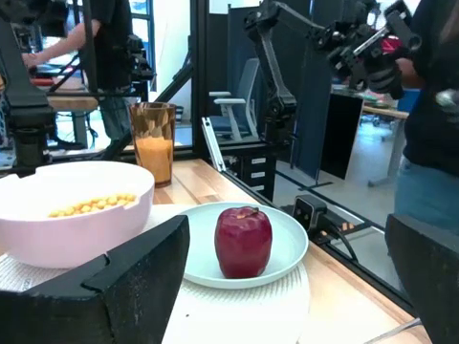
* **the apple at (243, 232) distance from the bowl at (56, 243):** 189 mm.
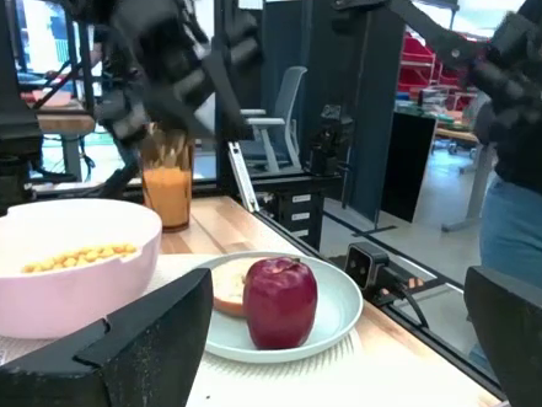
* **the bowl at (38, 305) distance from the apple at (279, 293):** 190 mm.
